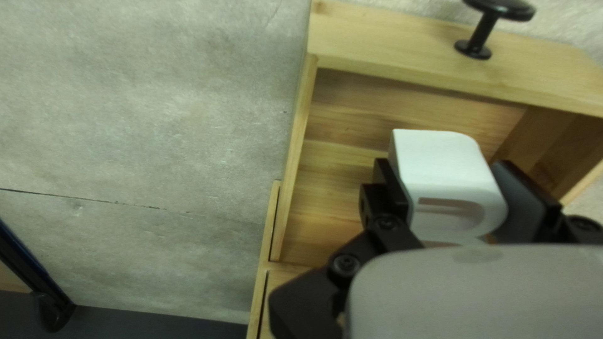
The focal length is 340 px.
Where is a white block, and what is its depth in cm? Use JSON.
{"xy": [440, 157], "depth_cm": 16.4}
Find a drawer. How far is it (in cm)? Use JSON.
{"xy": [389, 44], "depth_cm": 14.8}
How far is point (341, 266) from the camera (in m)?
0.102
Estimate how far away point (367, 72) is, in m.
0.135
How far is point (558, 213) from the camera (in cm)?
11.9
